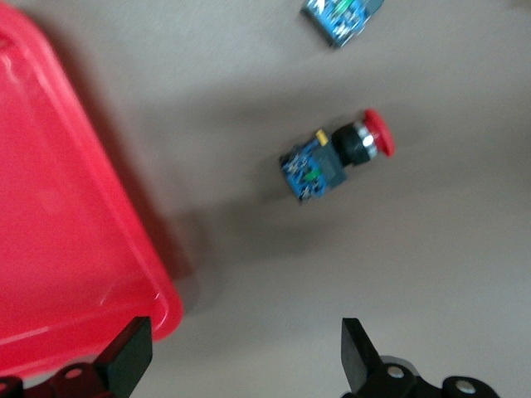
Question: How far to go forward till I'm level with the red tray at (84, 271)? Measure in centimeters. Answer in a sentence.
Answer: Along where the gripper points, the separation between its tips and the red tray at (84, 271) is 11.2 cm.

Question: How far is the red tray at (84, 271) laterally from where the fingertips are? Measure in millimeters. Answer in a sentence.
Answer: Seen from the wrist camera, the red tray at (84, 271) is offset from the fingertips by 149 mm left.

